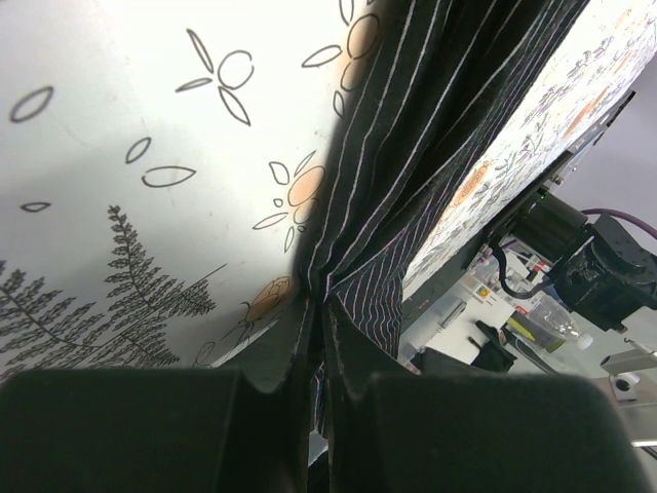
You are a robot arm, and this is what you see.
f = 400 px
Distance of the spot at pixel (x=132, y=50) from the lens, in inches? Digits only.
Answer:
2.0
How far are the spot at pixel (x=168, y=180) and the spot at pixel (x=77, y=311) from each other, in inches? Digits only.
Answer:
1.2
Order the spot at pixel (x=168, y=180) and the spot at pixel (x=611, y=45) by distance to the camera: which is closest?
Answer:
spot at pixel (x=168, y=180)
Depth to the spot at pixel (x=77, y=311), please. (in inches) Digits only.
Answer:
2.9
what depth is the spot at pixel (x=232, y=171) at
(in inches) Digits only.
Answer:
3.1
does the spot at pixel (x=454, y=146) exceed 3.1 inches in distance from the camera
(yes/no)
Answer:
yes
